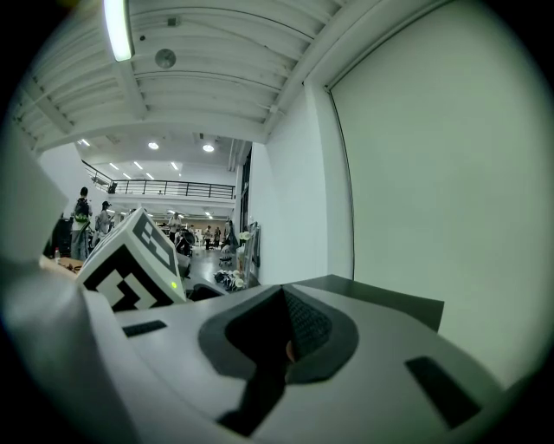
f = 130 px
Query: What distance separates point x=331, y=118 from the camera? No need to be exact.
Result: ~0.9m.
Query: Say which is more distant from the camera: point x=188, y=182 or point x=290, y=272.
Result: Point x=188, y=182.
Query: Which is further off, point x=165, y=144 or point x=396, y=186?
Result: Point x=165, y=144.
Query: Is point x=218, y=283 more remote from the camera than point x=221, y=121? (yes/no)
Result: Yes.
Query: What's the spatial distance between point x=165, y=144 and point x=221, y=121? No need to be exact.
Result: ~7.1m.
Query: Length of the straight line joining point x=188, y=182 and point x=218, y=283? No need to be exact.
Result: ~6.7m.
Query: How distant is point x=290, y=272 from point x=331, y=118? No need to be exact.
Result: ~1.4m.
